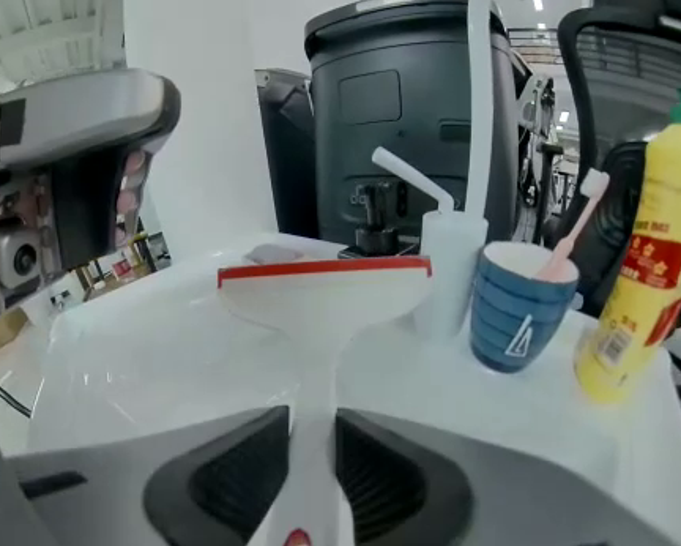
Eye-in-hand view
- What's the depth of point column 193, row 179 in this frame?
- 16.5 inches
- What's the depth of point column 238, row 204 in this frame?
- 19.8 inches
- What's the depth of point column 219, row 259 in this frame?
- 18.0 inches
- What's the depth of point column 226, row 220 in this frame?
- 19.4 inches
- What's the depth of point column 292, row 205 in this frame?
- 36.8 inches
